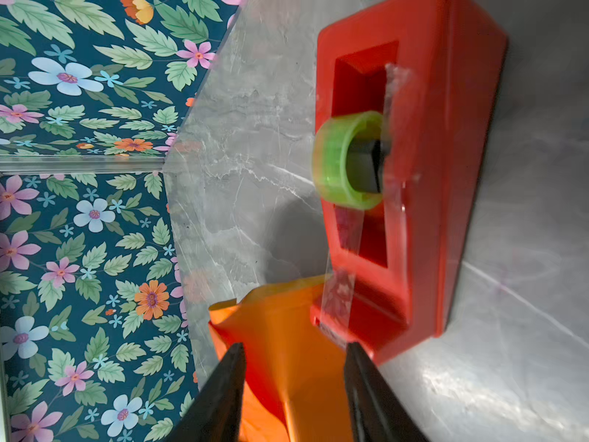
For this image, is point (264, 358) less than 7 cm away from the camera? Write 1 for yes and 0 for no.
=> 0
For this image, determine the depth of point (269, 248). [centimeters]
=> It's about 30.4 cm away.
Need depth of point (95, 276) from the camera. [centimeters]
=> Maybe 67.6 cm.
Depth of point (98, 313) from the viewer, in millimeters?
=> About 671 mm.
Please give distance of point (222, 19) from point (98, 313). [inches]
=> Roughly 29.0 in in a straight line.
